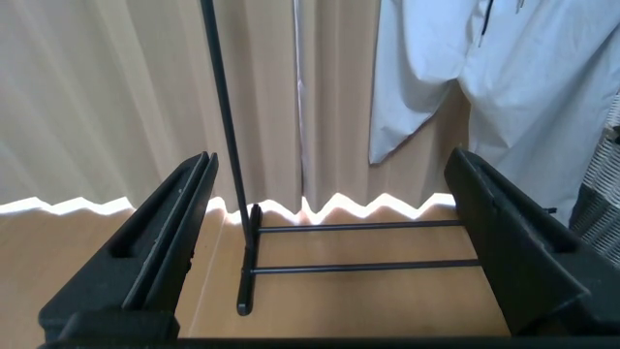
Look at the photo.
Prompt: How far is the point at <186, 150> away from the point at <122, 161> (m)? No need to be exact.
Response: 0.23

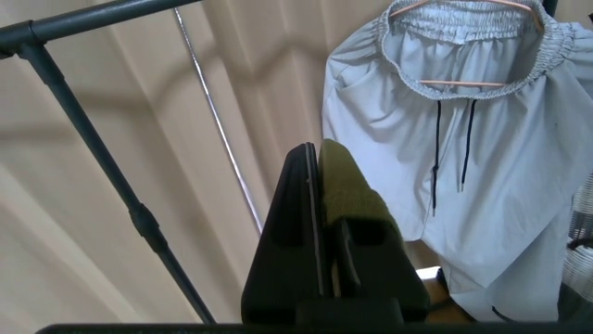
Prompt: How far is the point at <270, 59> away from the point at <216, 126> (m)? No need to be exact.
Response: 0.17

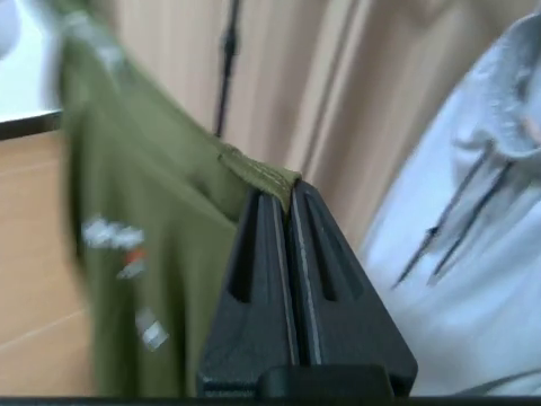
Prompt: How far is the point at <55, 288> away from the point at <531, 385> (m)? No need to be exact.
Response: 1.28

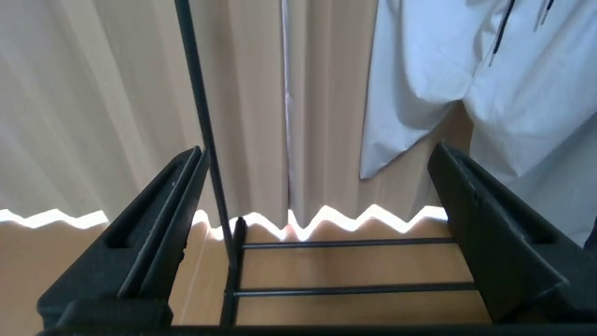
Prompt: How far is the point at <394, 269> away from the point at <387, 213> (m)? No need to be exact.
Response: 0.19

